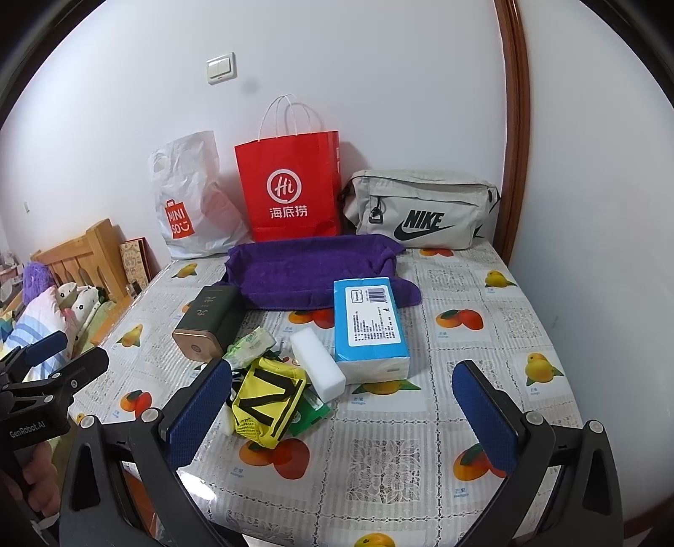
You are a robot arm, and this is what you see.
sensor-to-white foam block seen at (318, 364) distance = 27.3 cm
distance from camera to the point at (303, 187) = 55.8 cm
further back: the point at (200, 245) or the green sachet seen at (309, 414) = the point at (200, 245)
true distance the white foam block seen at (318, 364) to the green sachet seen at (309, 414) = 6.7 cm
viewer distance to the point at (480, 124) = 53.1 cm
Euclidean the point at (200, 245)–the point at (545, 391) = 77.1 cm
farthest of the point at (545, 391) and the point at (489, 278) = the point at (489, 278)
the point at (335, 408) depth (from camera) = 29.2 cm
